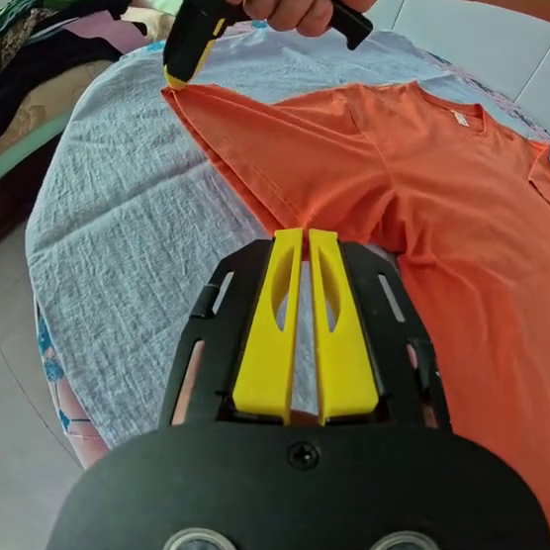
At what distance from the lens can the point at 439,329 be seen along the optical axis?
8.34 inches

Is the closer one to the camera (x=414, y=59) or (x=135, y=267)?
(x=135, y=267)

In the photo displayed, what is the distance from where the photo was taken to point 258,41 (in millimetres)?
417

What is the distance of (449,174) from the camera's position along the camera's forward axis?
323mm

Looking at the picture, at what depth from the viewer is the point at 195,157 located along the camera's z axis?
0.900 ft

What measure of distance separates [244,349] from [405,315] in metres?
0.049

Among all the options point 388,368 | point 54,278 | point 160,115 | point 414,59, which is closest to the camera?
point 388,368

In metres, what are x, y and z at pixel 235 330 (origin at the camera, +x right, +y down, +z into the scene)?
(-0.011, 0.016, 0.081)

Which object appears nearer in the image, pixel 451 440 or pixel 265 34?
pixel 451 440

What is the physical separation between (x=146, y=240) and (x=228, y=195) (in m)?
0.087

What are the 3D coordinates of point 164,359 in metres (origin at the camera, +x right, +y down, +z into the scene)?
(-0.078, 0.060, 0.187)

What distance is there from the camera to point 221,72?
0.367m

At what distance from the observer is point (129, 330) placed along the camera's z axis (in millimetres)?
191

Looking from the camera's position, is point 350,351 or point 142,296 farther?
point 142,296

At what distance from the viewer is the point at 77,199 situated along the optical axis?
0.749 feet

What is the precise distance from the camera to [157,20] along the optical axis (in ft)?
3.126

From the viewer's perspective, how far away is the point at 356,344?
0.076 meters

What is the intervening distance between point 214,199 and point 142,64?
29.7 centimetres

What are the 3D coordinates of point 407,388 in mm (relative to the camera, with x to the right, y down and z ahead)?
(33, 30, 64)

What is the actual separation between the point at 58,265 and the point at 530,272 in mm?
519

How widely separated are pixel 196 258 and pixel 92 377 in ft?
0.400

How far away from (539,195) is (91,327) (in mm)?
690

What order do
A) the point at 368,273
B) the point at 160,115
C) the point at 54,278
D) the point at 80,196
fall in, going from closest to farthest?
the point at 368,273 → the point at 54,278 → the point at 80,196 → the point at 160,115
